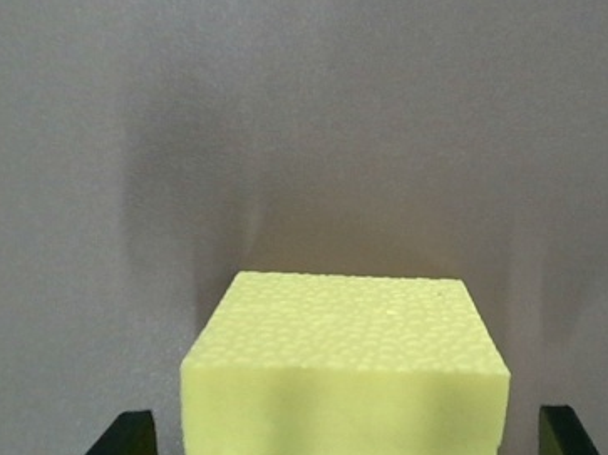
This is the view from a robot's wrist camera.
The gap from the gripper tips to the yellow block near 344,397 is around 0.06 metres.
